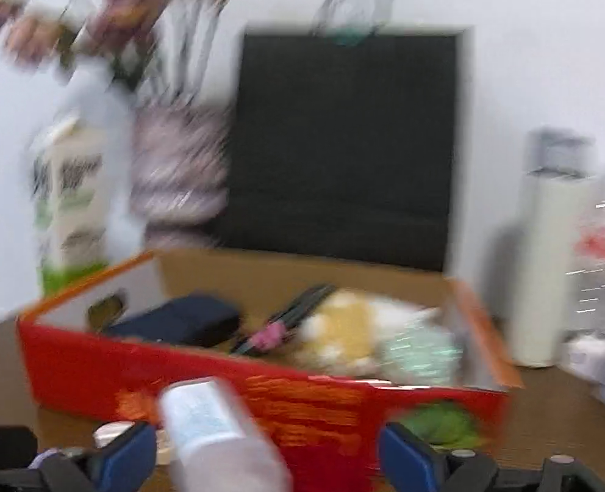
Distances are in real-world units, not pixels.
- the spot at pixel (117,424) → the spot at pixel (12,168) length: 27.0 inches.
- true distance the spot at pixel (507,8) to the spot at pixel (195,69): 15.3 inches.
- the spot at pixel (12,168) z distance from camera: 28.6 inches.
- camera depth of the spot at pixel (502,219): 20.9 inches.
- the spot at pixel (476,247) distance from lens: 21.5 inches.
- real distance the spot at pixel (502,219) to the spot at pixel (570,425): 11.3 inches.
